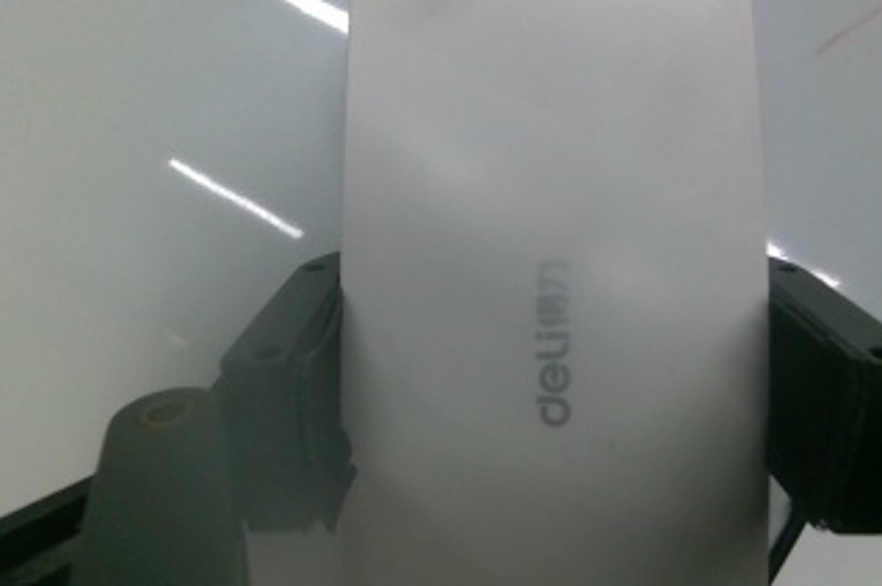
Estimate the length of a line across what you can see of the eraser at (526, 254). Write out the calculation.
Physical span ≈ 5.8 cm
Edge pixels: (344, 254), (761, 254)
Apparent span = 761 − 344 = 417 px
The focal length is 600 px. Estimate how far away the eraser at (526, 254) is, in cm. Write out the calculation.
Distance = focal length × physical span / apparent span = 600 × 5.8 / 417 = 8.3 cm
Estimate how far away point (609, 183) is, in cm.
8.3
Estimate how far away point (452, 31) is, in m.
0.09
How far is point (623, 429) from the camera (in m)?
0.08
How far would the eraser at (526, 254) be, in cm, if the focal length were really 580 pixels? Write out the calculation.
Distance = focal length × physical span / apparent span = 580 × 5.8 / 417 = 8.1 cm
